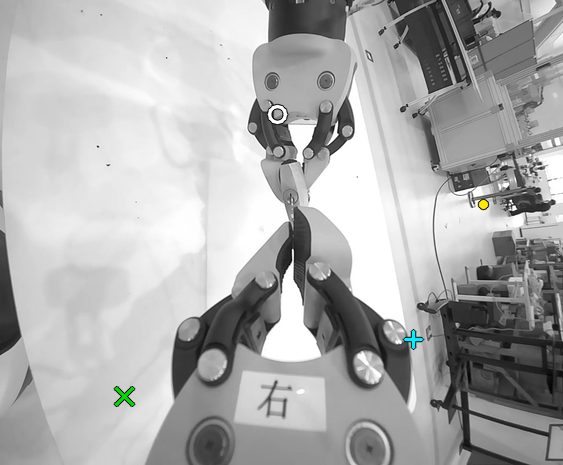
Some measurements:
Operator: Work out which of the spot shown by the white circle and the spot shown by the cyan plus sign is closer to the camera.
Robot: The spot shown by the white circle.
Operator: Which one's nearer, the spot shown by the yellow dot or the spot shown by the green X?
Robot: The spot shown by the green X.
